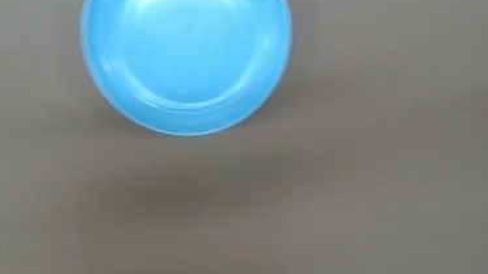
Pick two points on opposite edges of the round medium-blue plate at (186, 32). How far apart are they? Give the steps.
True size ≈ 20.1 cm
Edges: (80, 31), (291, 31)
Size in the image = 291 - 80 = 211 px
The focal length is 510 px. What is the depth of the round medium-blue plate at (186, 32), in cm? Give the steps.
Distance = focal length × true size / size in the image = 510 × 20.1 / 211 = 48.6 cm
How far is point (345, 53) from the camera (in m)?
0.521
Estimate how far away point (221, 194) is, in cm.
55.1
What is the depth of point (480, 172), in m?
0.560
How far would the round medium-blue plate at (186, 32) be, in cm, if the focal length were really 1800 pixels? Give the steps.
Distance = focal length × true size / size in the image = 1800 × 20.1 / 211 = 171.5 cm
